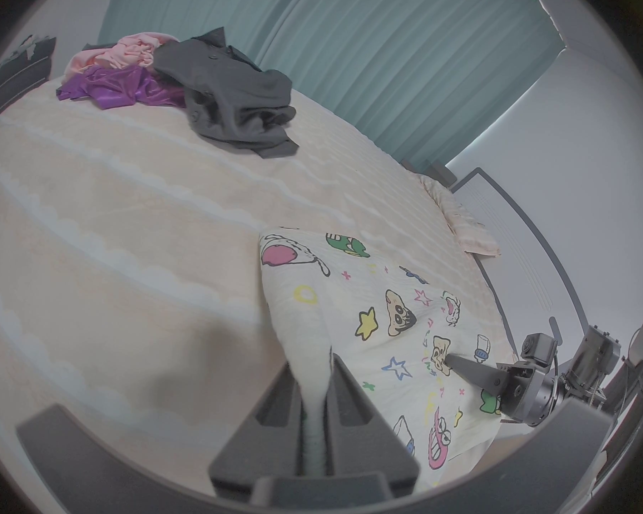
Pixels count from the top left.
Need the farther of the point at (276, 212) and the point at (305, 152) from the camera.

The point at (305, 152).

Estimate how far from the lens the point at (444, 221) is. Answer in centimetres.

~86.0 cm.

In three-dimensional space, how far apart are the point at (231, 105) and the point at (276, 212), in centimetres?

~13.4 cm.

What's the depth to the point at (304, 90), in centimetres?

~100.6 cm.

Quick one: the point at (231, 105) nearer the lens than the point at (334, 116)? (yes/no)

Yes.

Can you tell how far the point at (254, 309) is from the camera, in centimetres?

~11.8 cm.

